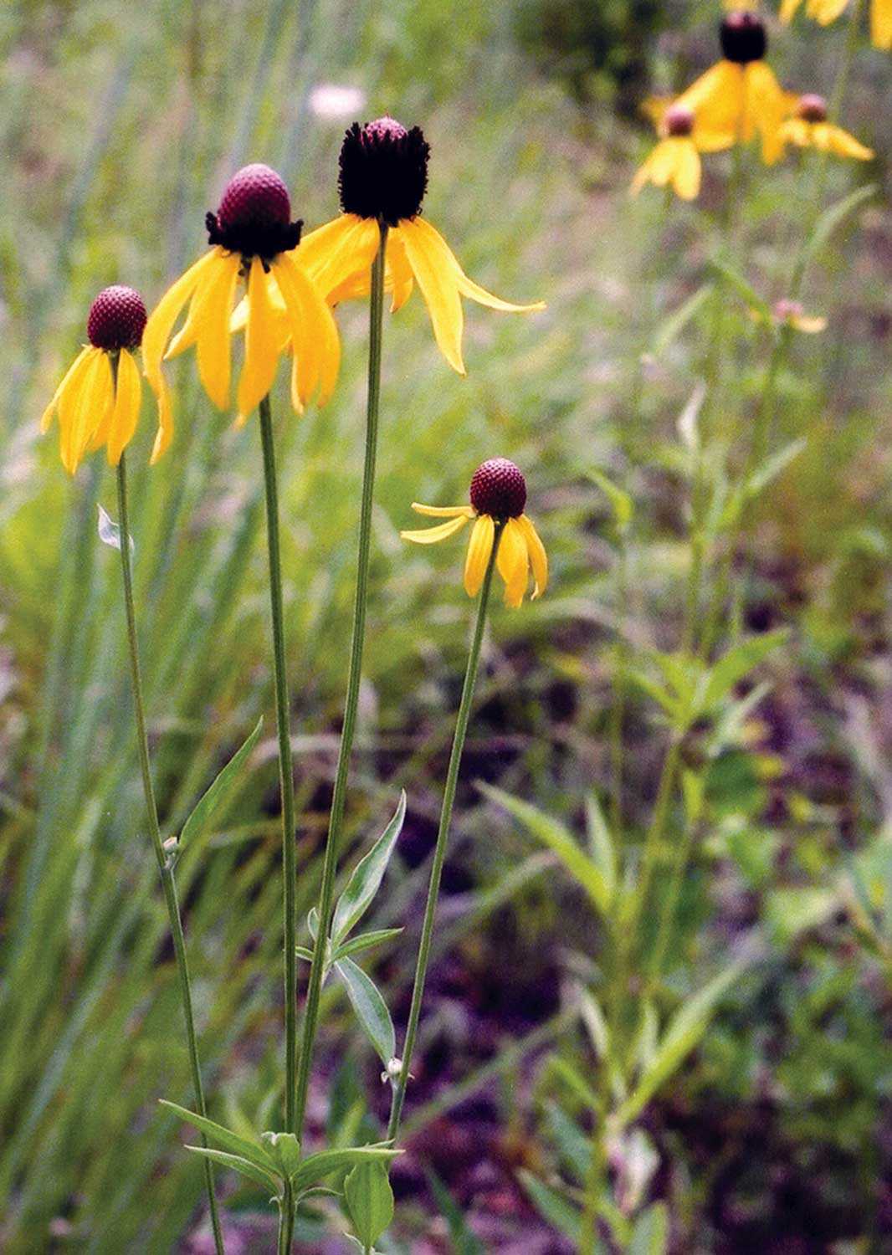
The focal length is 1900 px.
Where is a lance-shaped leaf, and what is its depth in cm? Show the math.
Location: (366, 878)
Opposite edges: (334, 943), (404, 792)
Size in the image = √((404 - 334)² + (943 - 792)²) = 166 px
Real size ≈ 3.9 cm
Distance = focal length × real size / size in the image = 1900 × 3.9 / 166 = 44.6 cm
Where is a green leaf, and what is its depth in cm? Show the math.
Location: (678, 1042)
Opposite edges: (621, 1124), (735, 964)
Size in the image = √((735 - 621)² + (1124 - 964)²) = 196 px
Real size ≈ 7.2 cm
Distance = focal length × real size / size in the image = 1900 × 7.2 / 196 = 69.8 cm
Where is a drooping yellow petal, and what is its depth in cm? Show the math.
Location: (309, 333)
Opposite edges: (291, 253), (323, 404)
Size in the image = √((323 - 291)² + (404 - 253)²) = 154 px
Real size ≈ 3.1 cm
Distance = focal length × real size / size in the image = 1900 × 3.1 / 154 = 38.2 cm
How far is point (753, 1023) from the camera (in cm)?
97.5
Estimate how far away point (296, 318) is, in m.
0.379
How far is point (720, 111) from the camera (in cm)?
74.6
